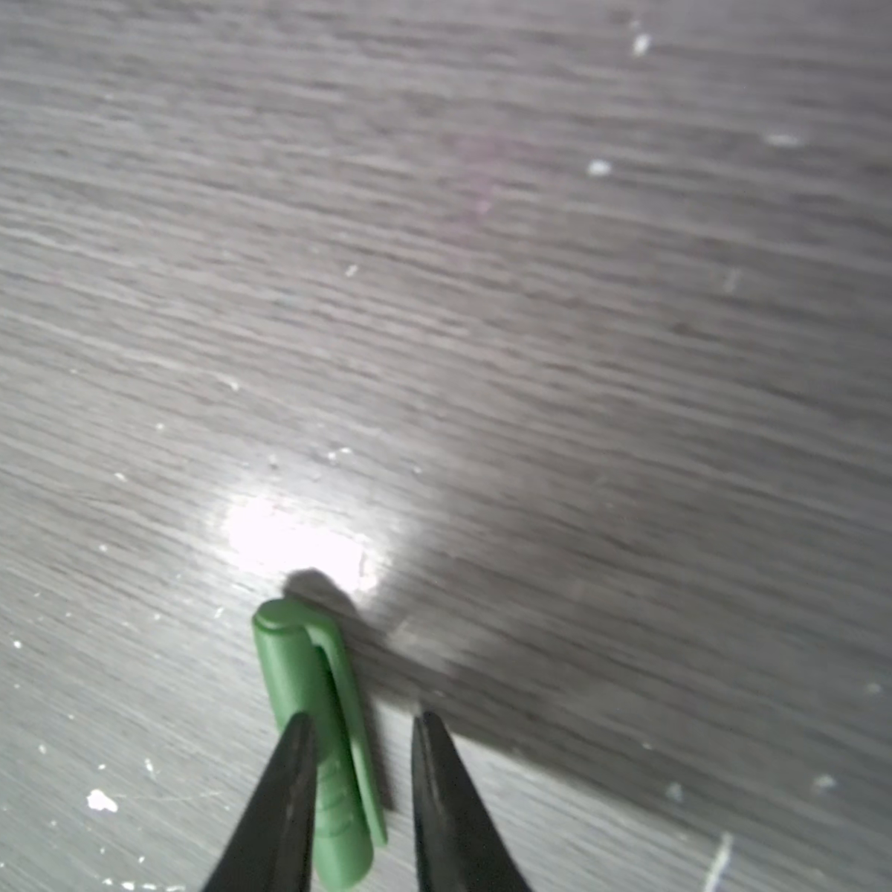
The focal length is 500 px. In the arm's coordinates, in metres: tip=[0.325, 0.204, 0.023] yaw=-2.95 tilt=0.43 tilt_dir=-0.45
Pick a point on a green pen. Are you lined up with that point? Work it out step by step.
Green pen: pixel (307, 673)
Where the gripper would land: (393, 699)
Error right in the image ≈ -0.016 m
Error up in the image ≈ 0.008 m
Image right, in the arm's axes = (cos(yaw), sin(yaw)) = (cos(-2.95), sin(-2.95)) = (-0.982, -0.190)
Image up, in the arm's axes = (-sin(yaw), cos(yaw)) = (0.190, -0.982)
Move = error right · image right + error up · image up = -0.016 · (-0.982, -0.190) + 0.008 · (0.190, -0.982) = (0.017, -0.005) m
New position = tip + move = (0.325, 0.204) + (0.017, -0.005) = (0.342, 0.199) m
Distance to move = √(0.017² + (-0.005)²) = 0.018 m
Lined up (within 0.02 m)? 0.018 < 0.02, so yes
